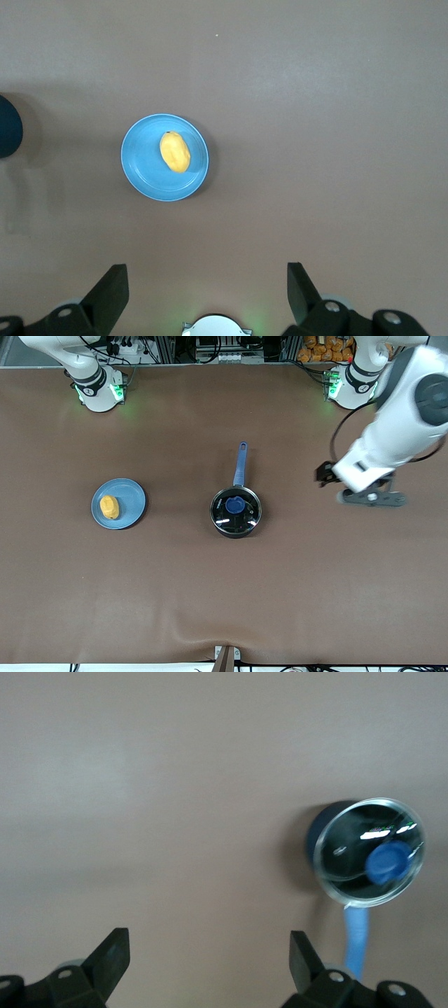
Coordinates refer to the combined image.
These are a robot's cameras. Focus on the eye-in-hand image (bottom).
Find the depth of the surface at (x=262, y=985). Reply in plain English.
Around 566 mm.
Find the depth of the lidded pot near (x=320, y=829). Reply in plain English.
Somewhere near 433 mm.
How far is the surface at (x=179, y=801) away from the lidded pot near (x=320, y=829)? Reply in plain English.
Best guess: 244 mm.
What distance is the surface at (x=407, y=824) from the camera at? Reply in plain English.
Close to 420 mm.
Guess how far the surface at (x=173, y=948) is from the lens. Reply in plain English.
The surface at (x=173, y=948) sits about 546 mm away.
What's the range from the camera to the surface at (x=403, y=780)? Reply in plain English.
481 mm from the camera.
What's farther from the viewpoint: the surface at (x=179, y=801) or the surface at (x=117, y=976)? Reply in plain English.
The surface at (x=179, y=801) is the more distant one.
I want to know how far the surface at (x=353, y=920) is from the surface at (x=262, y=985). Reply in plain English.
It's about 245 mm.
